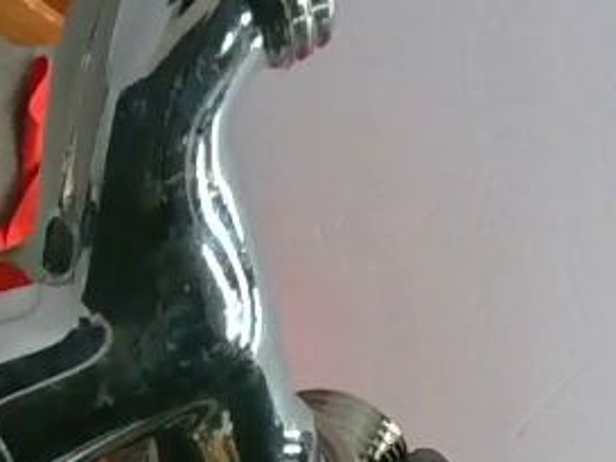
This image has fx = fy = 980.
How far is the spot at (163, 307) from where the picture was taken? (Unit: centimetres) No need to be exact. Number only.
Answer:
10
How far is the shiny silver faucet located at (174, 208) from where the picture was taken? (Unit: centimetres) No need to be exact. Number only.
Answer:
10
Camera distance of the spot at (285, 318)? (Unit: centimetres) No need to be exact. Number only.
Answer:
85
Camera distance of the spot at (210, 147)? (Unit: centimetres) No need to be exact. Number only.
Answer:
9
Tell me how far it is between the spot at (380, 165) and the spot at (210, 147). (Unit: centimetres) No need to be exact. Number only.
Answer:
76
So how far is the spot at (41, 352) from the shiny silver faucet located at (174, 208)? (Unit: centimetres) No need to be exact. Number only.
Answer:
2
Which of the two, the spot at (380, 165) or the spot at (170, 307), is further from the camera?
Answer:
spot at (380, 165)
